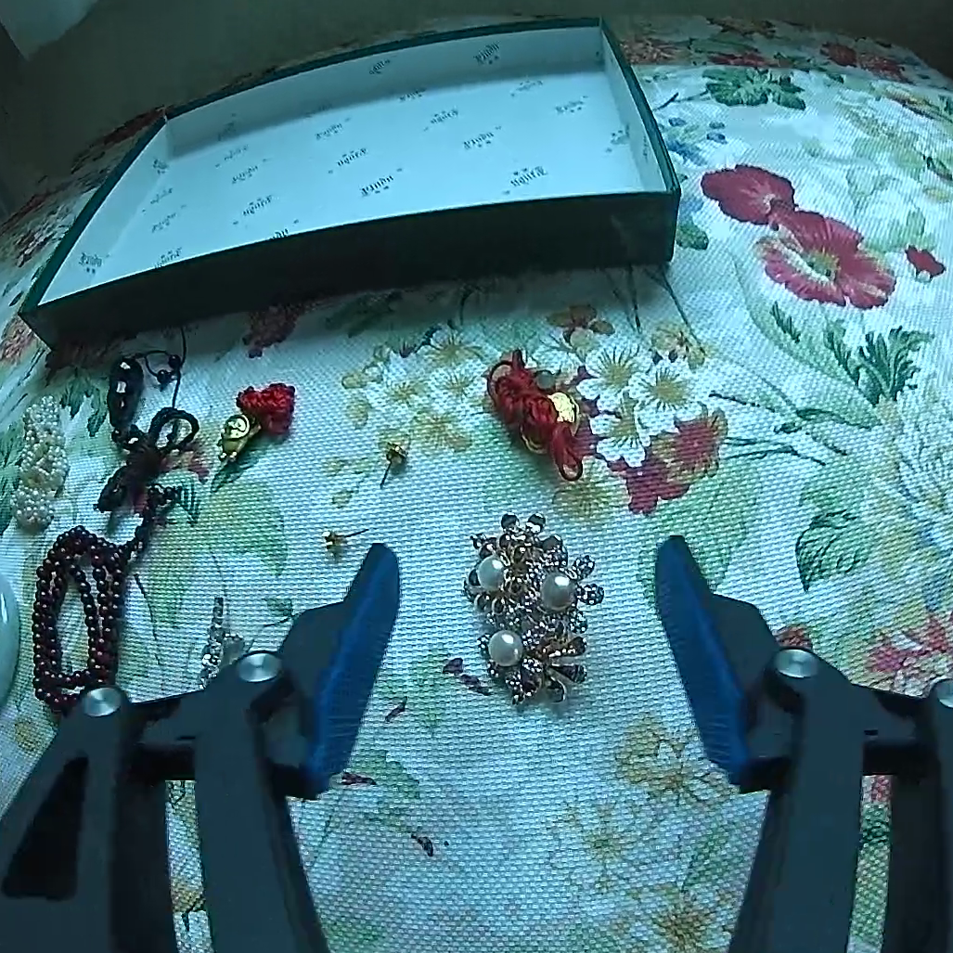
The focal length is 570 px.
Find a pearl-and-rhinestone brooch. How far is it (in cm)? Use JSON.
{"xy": [534, 607], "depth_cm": 13.5}
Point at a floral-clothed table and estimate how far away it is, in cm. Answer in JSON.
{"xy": [940, 443], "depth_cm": 15.9}
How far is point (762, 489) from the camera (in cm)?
16.0
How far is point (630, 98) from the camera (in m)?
0.248
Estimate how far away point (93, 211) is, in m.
0.265
